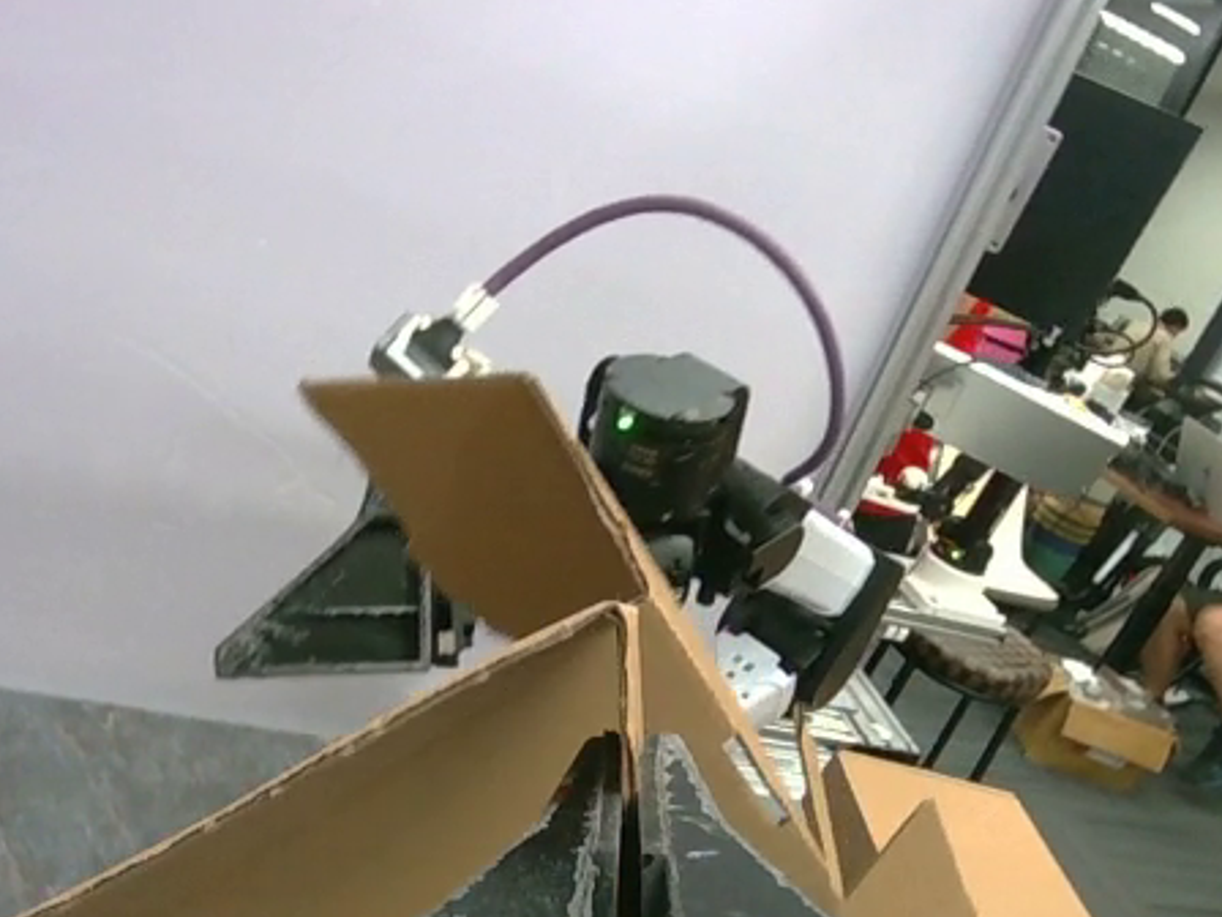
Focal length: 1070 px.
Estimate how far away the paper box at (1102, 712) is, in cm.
316.9
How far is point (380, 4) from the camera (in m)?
0.671
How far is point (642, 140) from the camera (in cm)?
75.0
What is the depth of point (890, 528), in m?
1.554
